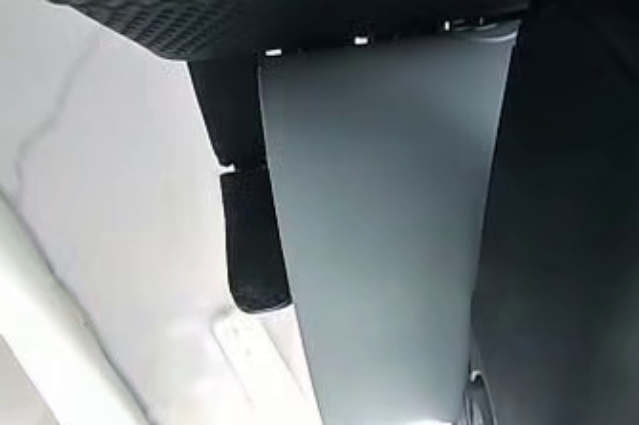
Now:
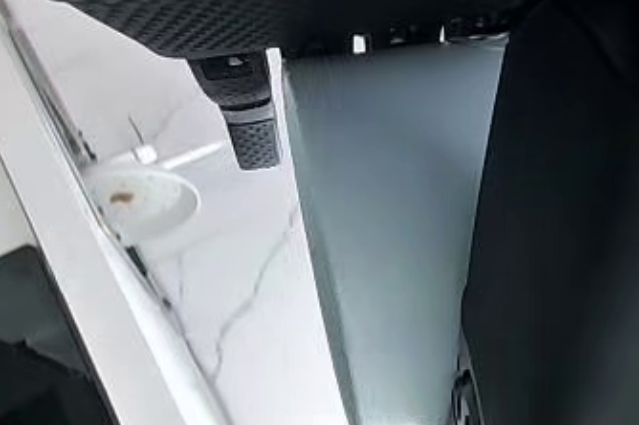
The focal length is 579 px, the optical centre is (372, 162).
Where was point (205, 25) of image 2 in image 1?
on the gripper
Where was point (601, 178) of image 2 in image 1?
on the gripper
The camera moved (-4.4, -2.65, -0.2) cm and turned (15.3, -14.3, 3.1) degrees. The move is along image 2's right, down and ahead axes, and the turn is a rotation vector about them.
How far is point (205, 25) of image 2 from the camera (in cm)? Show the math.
In image 1: it moves with the camera, so can't triangulate
Estimated depth ≈ 7.8 cm
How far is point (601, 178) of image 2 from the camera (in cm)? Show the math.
In image 1: it moves with the camera, so can't triangulate
Estimated depth ≈ 6.0 cm
